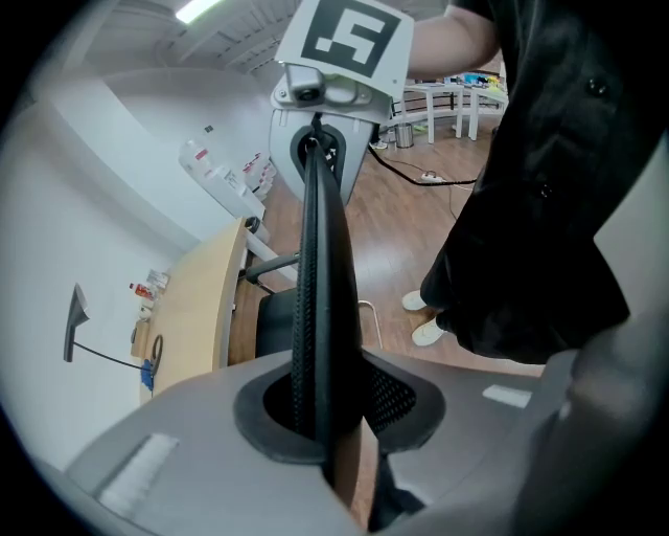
the spot at pixel x=348, y=214 / the backrest near x=319, y=273 distance: 4.9 ft.
depth separation the spot at pixel x=208, y=230 to the spot at pixel x=237, y=302: 1.0 ft.
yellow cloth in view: No.
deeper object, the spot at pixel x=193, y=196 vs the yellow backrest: No yellow backrest in view.
